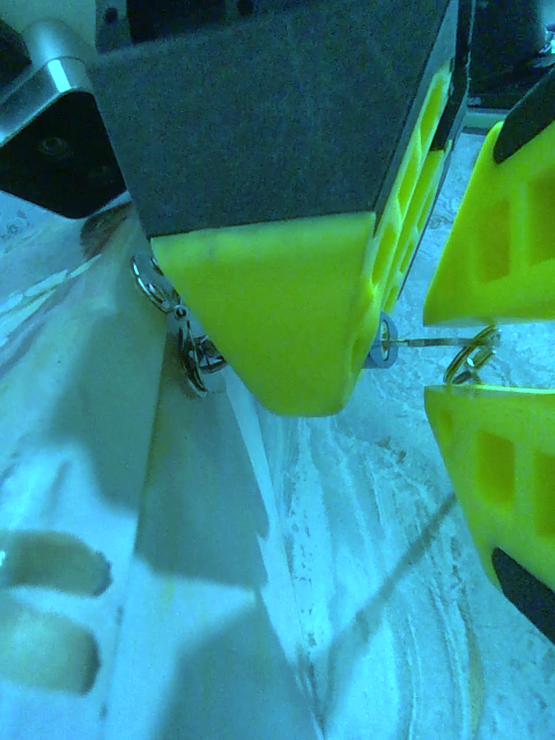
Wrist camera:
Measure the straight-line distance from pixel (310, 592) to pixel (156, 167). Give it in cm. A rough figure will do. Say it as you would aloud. Ten centimetres
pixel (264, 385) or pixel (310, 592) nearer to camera Pixel (264, 385)
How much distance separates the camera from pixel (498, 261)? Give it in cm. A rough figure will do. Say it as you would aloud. Seven centimetres
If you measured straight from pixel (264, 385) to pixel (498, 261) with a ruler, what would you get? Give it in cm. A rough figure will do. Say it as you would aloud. Five centimetres
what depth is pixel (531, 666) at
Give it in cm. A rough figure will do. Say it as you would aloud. Eight centimetres
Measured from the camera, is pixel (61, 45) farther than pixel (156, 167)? Yes
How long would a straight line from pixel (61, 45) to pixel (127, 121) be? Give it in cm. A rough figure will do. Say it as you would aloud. Seven centimetres
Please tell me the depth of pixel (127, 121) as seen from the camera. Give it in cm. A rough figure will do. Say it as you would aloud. Six centimetres
